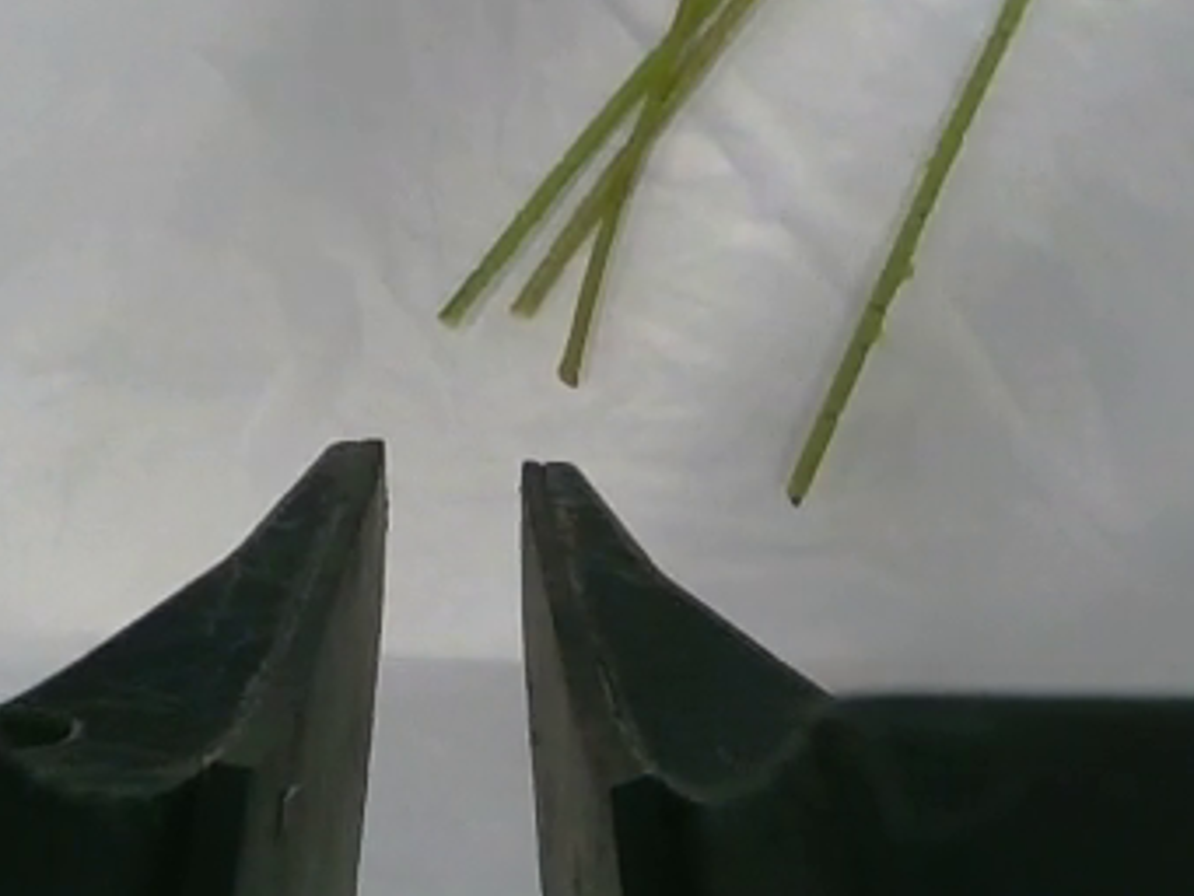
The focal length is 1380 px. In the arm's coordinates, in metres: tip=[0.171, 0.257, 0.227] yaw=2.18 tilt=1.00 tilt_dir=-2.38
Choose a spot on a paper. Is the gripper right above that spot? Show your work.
Paper: pixel (103, 89)
Going straight down, the gripper lands at: (648, 480)
Offset right in the picture ~ -0.154 m
Offset up in the picture ~ 0.109 m
Picture right, in the arm's axes = (cos(yaw), sin(yaw)) = (cos(2.18), sin(2.18)) = (-0.572, 0.820)
Picture up, in the arm's axes = (-sin(yaw), cos(yaw)) = (-0.820, -0.572)
Move = offset right * picture right + offset up * picture up = -0.154 * (-0.572, 0.820) + 0.109 * (-0.820, -0.572) = (-0.001, -0.189) m
Target = tip + move = (0.171, 0.257) + (-0.001, -0.189) = (0.170, 0.068) m
Length of the move = sqrt((-0.001)**2 + (-0.189)**2) = 0.189 m
Lined up (within 0.02 m)? 0.189 >= 0.02, so no
